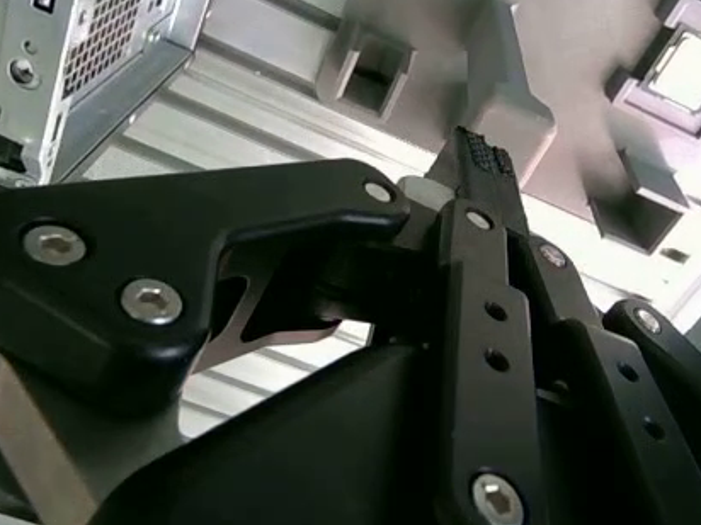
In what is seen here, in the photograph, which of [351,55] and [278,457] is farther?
[351,55]

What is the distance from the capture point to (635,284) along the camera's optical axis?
0.422 metres

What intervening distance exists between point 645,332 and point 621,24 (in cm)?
26.4

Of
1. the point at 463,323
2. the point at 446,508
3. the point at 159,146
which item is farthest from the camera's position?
the point at 159,146

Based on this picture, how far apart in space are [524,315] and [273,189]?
0.139 ft

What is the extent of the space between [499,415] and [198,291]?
37 mm

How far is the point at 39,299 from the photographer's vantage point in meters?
0.072

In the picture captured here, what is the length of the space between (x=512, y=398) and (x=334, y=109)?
1.044 ft

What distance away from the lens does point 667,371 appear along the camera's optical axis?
105 mm

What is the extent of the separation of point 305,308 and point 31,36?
13.4 centimetres

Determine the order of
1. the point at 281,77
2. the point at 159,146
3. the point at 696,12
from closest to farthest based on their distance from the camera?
the point at 696,12 < the point at 281,77 < the point at 159,146

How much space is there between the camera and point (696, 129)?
339mm

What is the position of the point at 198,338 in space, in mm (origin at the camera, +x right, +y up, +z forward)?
(-16, -8, 76)

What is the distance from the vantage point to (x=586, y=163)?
36.9cm

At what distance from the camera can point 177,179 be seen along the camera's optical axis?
0.099m

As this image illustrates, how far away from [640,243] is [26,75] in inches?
11.89

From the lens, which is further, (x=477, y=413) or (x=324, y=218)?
(x=324, y=218)

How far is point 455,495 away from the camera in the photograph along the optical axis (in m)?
0.063

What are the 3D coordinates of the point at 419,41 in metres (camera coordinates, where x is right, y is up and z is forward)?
(0.036, 0.115, 0.342)

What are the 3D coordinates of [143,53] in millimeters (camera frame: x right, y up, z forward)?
(-99, 101, 330)

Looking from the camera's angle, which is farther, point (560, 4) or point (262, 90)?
point (262, 90)

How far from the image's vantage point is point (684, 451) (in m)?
0.080

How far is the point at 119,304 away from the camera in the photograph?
0.075 meters
